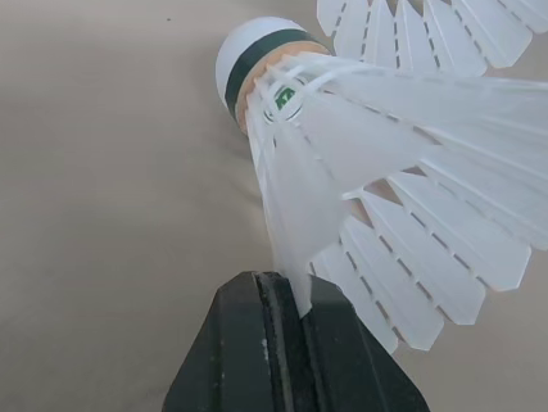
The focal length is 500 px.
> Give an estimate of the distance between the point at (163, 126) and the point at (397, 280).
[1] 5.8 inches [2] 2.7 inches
[2] 2.7 inches
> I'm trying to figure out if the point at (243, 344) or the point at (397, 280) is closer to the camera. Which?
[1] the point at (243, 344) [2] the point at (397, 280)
[1] the point at (243, 344)
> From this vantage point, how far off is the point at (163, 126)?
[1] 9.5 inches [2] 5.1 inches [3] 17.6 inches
[2] 5.1 inches
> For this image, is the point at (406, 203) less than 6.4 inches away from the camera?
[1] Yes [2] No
[1] Yes
